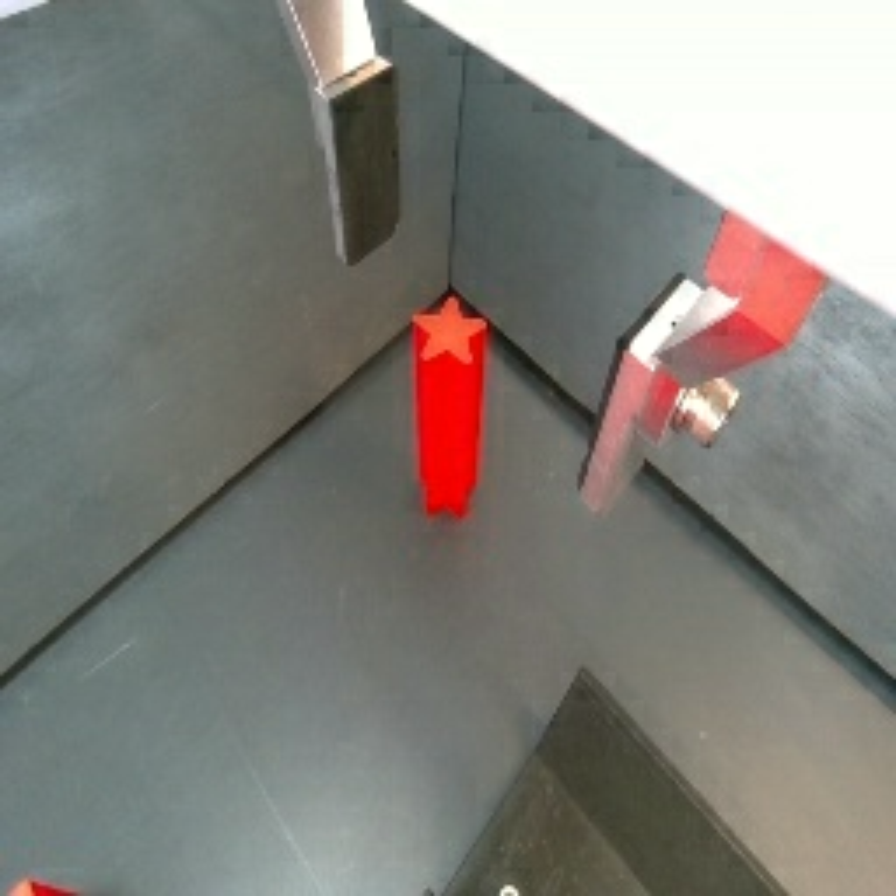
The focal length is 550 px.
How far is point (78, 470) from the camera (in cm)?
29.3
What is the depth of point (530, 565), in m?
0.317
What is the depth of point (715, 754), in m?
0.269
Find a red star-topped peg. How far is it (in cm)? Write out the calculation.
Location: (449, 407)
Edges: (414, 406), (481, 406)
Span in pixels = 481 - 414 = 67 px
Real span ~ 3.4 cm
Depth = focal length * real span / span in pixels = 550 * 3.4 / 67 = 27.9 cm
